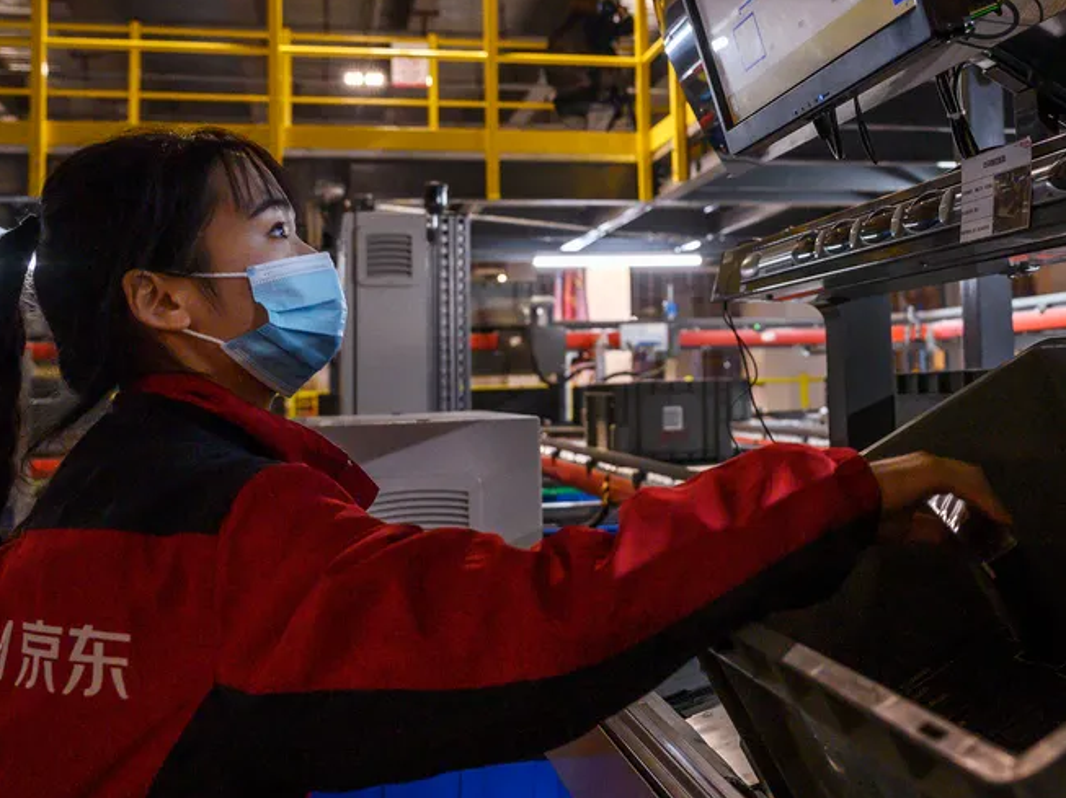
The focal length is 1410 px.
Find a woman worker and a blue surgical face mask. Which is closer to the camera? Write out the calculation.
Woman worker: pixel (279, 555), depth ~ 93.0 cm
Blue surgical face mask: pixel (289, 320), depth ~ 126.8 cm
Comparison: 93.0 < 126.8
Answer: woman worker
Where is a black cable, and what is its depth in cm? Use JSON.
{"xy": [746, 369], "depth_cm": 223.6}
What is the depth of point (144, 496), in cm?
99.2
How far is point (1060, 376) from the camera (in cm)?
111.8
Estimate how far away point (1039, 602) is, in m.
1.173
